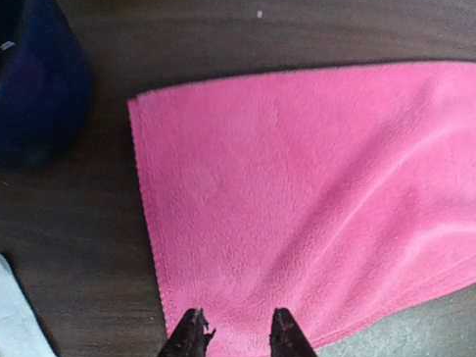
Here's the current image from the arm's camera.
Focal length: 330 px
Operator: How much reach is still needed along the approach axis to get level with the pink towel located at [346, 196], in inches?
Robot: 3.1 in
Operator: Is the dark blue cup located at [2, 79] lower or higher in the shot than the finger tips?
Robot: higher
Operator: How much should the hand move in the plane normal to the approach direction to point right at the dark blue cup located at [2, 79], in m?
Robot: 0.066 m left; 0.074 m up
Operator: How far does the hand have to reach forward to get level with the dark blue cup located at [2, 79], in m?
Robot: 0.014 m
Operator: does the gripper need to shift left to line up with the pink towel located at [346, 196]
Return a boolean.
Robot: false
